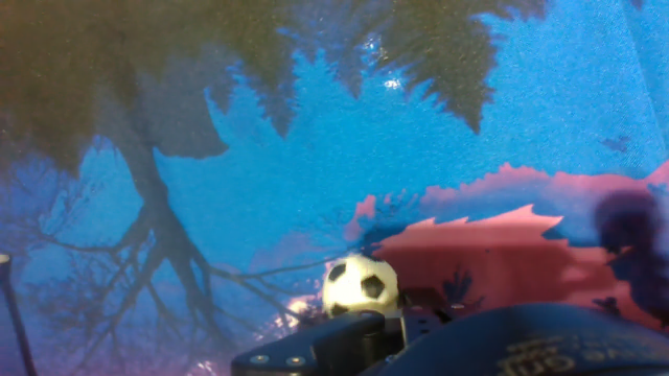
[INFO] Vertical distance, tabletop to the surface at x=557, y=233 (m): 0.00
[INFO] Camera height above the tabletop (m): 0.23
